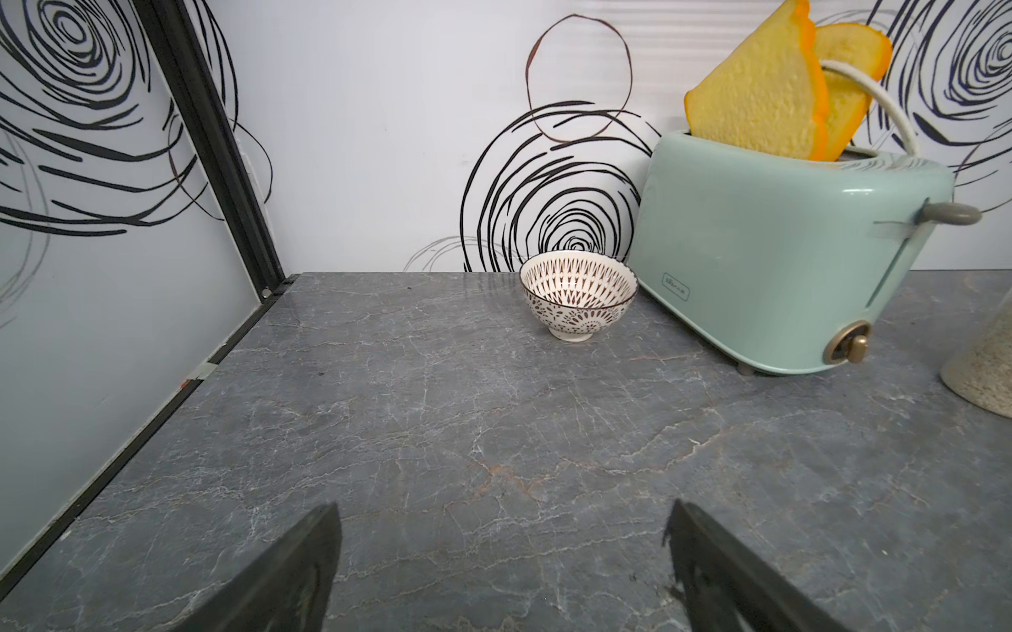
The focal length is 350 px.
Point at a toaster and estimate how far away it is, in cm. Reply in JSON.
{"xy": [775, 248], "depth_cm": 27.2}
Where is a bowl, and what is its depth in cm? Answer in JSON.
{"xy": [581, 288], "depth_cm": 39.6}
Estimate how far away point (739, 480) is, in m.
0.243
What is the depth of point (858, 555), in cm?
20.6
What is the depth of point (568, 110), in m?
0.423
